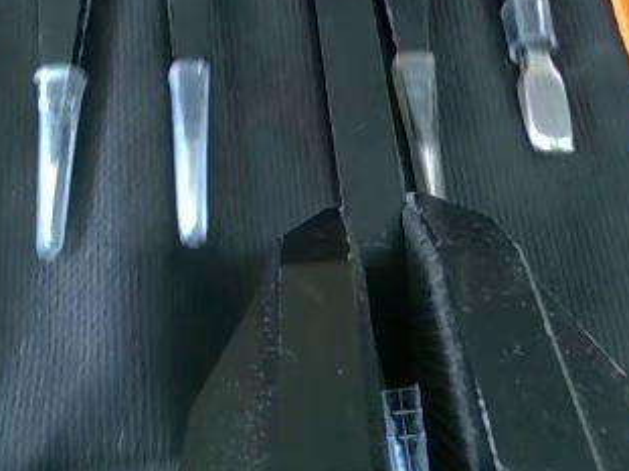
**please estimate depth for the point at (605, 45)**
Looks like 12.4 cm.

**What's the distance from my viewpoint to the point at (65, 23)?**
Depth: 11.0 cm.

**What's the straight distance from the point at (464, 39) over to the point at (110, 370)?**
Around 6.9 cm, point to point.

